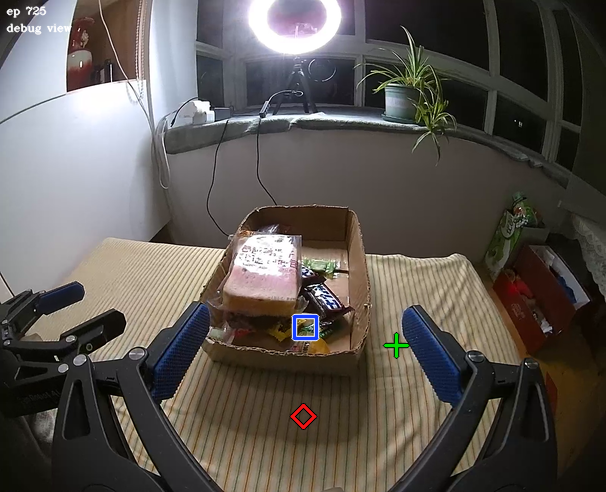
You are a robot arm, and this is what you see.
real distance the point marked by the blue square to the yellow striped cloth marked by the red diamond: 4.0 in.
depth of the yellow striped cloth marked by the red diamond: 6.9 in.
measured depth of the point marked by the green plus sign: 9.4 in.
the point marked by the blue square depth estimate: 9.8 in.
